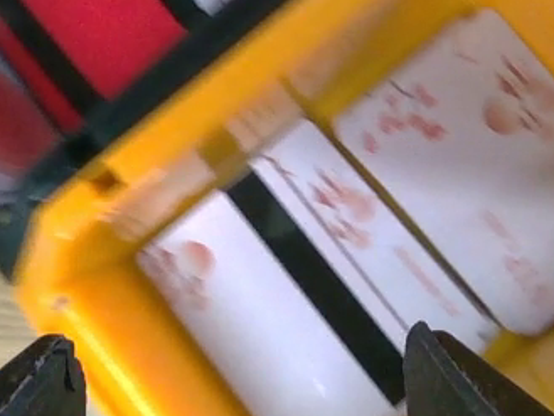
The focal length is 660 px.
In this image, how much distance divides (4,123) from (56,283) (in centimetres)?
5.7

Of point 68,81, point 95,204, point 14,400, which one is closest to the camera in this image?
point 14,400

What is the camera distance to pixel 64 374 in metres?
0.093

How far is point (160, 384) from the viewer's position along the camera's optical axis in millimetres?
189

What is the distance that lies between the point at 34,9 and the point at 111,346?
4.85 inches

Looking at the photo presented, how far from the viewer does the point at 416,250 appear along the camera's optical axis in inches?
8.10

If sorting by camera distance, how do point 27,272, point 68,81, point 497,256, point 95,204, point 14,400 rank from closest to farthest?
1. point 14,400
2. point 95,204
3. point 27,272
4. point 497,256
5. point 68,81

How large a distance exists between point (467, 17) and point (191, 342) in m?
0.133

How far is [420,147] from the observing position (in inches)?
8.04

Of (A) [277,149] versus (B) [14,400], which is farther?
(A) [277,149]

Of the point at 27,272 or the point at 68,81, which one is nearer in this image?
the point at 27,272

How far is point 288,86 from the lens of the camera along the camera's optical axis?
15.9 cm

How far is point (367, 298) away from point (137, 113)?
0.099 meters

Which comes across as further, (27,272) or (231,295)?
(231,295)

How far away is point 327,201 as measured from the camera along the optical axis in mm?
208

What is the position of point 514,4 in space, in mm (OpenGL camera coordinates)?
(69, 59, -189)

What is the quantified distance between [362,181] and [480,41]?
2.20 inches

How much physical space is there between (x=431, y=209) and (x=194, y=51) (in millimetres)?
96

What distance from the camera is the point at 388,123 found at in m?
0.205

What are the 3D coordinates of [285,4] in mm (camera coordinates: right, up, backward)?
(2, 44, -141)

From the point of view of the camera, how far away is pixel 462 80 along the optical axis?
202 mm

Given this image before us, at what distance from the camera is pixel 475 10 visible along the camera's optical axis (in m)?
0.201

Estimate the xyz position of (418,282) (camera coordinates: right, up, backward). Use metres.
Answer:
(0.043, -0.022, -0.206)
